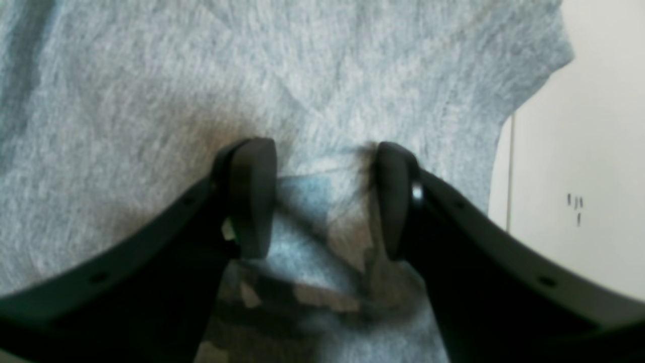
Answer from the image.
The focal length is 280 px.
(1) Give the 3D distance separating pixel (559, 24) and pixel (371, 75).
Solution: Approx. 81 millimeters.
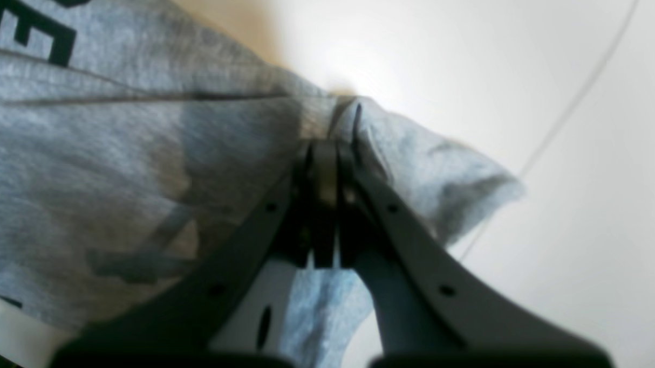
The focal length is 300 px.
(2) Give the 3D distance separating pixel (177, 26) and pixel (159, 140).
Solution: Approx. 45 millimeters.
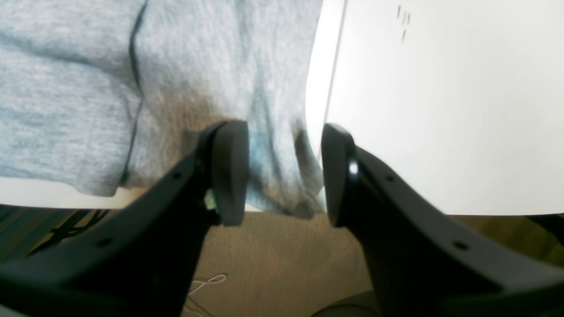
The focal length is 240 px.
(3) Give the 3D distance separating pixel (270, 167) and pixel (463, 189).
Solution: Approx. 159 millimeters.
